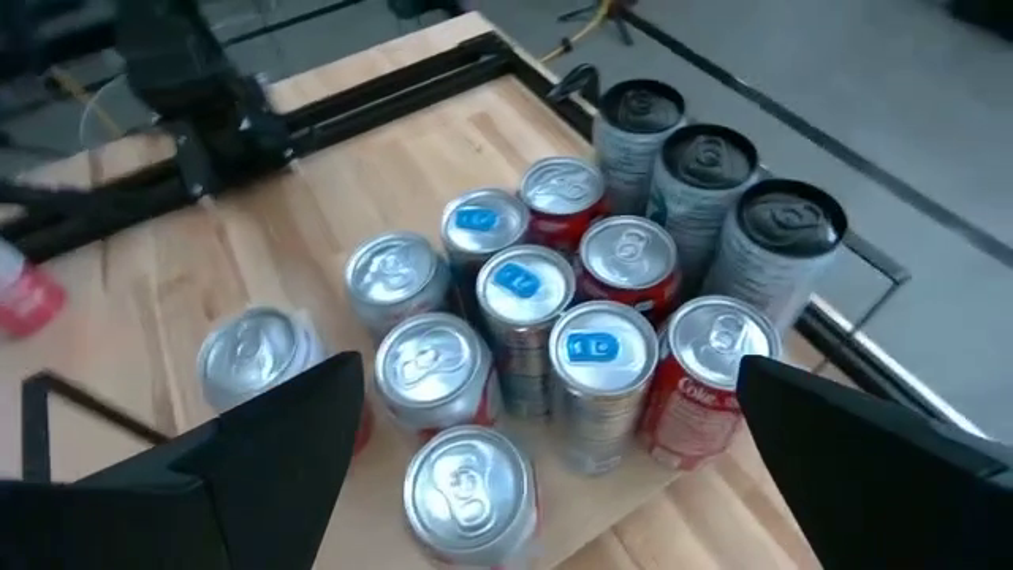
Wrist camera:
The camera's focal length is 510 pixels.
Operator: Is the width of the Spindrift can at column 785, row 224 above 2.9 in?
1: Yes 2: No
Robot: 2
Operator: From the Coke can at column 434, row 372, how far is the red-and-silver can at column 719, row 331?
1: 5.8 in 2: 16.6 in 3: 9.8 in
Robot: 1
Operator: Depth reading at the red-and-silver can at column 719, row 331?
1: 10.3 in 2: 21.7 in 3: 95.5 in 4: 45.5 in
Robot: 1
